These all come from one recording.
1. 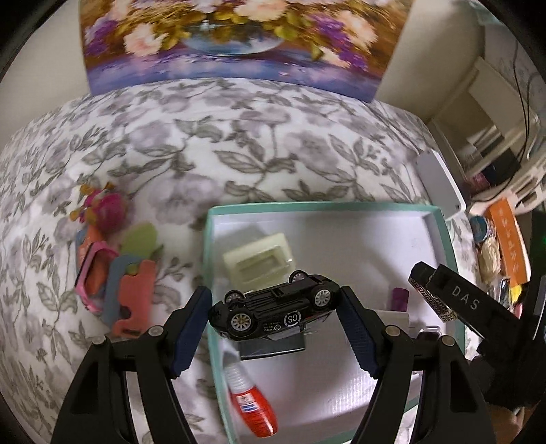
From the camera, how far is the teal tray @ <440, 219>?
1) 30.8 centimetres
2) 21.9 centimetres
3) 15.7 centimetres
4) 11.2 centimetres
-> 2
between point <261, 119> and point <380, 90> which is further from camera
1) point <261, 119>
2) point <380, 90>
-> 2
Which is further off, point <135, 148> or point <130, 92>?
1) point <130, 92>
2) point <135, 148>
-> 1
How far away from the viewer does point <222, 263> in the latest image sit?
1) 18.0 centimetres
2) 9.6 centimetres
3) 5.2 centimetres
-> 1
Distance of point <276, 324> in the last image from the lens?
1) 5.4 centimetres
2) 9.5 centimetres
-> 2
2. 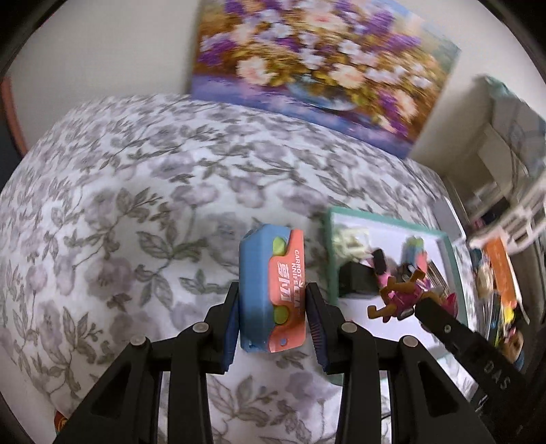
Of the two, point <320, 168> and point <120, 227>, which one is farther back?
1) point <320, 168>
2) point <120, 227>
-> 1
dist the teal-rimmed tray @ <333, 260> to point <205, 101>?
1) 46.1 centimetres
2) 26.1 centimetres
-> 1
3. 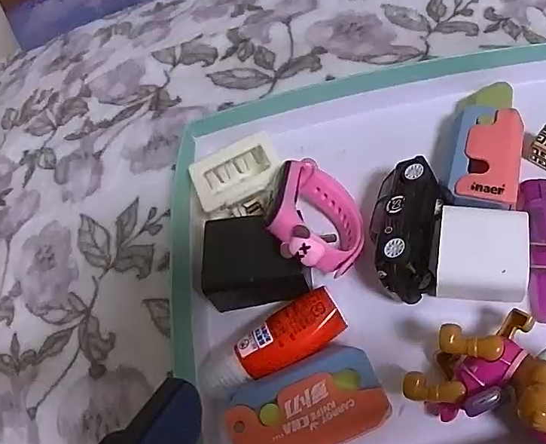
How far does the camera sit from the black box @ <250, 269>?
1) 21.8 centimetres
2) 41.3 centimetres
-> 1
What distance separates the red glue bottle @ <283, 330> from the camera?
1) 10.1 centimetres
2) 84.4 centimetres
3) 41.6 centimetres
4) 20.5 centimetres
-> 4
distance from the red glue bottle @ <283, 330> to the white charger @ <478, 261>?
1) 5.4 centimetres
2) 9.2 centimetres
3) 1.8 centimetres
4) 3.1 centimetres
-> 2
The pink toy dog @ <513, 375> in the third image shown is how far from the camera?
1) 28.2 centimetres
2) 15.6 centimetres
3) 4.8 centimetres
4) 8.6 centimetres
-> 2
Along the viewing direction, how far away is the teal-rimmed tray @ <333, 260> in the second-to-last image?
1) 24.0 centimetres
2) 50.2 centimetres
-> 1
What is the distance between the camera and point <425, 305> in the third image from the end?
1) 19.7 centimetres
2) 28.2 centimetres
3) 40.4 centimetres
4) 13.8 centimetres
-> 1
